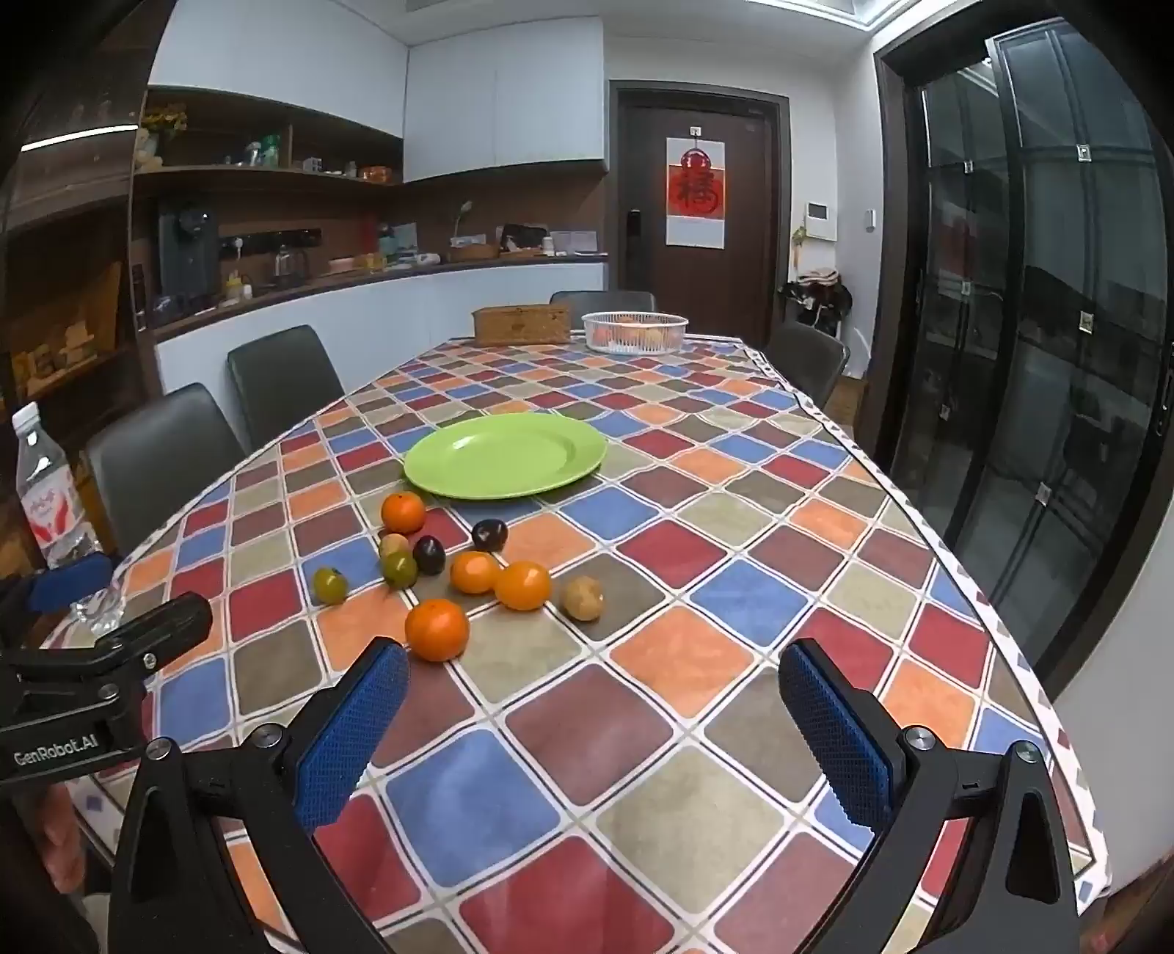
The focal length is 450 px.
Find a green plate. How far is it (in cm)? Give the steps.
Position in the image: (499, 455)
Edges: (404, 463), (604, 449)
Span in the image = √((604 − 404)² + (463 − 449)²) = 200 px
Real span ≈ 21.6 cm
Depth = focal length × real span ÷ span in the image = 450 × 21.6 ÷ 200 = 48.6 cm
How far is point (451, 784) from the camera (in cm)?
18.4
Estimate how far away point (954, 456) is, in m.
1.291
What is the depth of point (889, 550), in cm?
34.7
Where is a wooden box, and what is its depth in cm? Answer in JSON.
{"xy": [511, 323], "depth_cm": 109.3}
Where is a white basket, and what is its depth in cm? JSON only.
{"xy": [613, 332], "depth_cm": 97.9}
